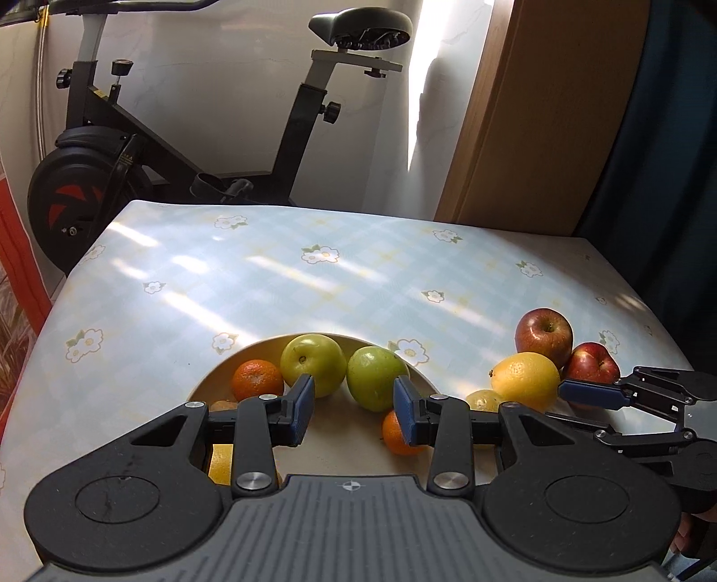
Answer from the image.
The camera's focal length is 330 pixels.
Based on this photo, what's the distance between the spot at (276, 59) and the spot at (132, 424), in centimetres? 95.9 cm
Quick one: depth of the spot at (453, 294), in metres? 0.370 m
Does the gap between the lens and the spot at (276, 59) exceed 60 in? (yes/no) no
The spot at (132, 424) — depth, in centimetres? 20.0 cm
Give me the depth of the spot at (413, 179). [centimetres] 71.7 cm
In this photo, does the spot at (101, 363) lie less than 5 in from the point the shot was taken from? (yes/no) no
